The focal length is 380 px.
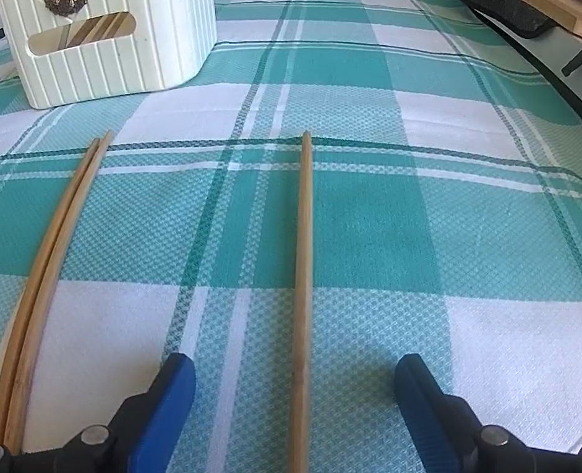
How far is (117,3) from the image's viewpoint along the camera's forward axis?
19.8 cm

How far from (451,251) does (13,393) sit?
0.184 metres

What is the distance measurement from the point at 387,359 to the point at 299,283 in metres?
0.042

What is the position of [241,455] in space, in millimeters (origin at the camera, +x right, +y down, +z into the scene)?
(-15, 65, 99)

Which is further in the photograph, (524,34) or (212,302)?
(524,34)

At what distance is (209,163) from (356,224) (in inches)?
3.22

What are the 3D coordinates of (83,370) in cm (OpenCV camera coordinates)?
(-7.5, 4.7, 11.6)

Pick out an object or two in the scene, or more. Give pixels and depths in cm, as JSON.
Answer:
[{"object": "single chopstick", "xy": [303, 326], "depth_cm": 12.7}]

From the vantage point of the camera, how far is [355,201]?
0.560 ft

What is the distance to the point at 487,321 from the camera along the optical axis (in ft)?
0.417

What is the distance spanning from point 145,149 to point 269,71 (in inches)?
4.69

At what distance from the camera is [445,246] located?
0.152 metres

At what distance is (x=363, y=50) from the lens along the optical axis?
0.300 metres

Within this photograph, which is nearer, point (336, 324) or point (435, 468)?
point (435, 468)

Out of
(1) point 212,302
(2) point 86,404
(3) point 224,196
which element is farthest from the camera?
(3) point 224,196

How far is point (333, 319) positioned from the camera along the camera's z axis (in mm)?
130

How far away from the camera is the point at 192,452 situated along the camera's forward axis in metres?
0.099

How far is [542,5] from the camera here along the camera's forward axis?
0.272 metres
